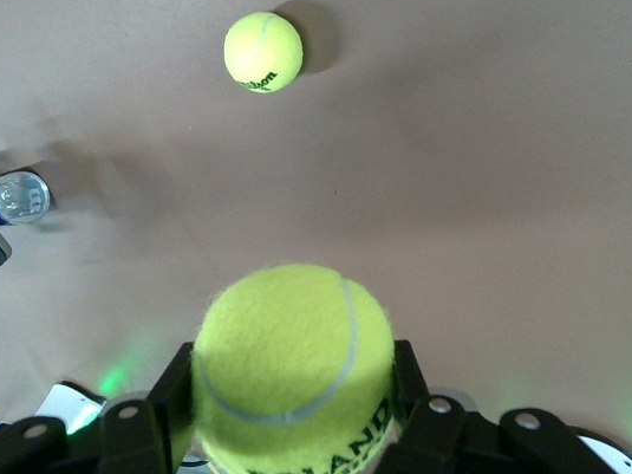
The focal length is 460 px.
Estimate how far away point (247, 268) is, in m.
0.612
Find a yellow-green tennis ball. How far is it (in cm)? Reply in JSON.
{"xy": [293, 355], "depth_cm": 12.1}
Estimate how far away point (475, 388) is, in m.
0.586
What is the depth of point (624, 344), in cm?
47.3
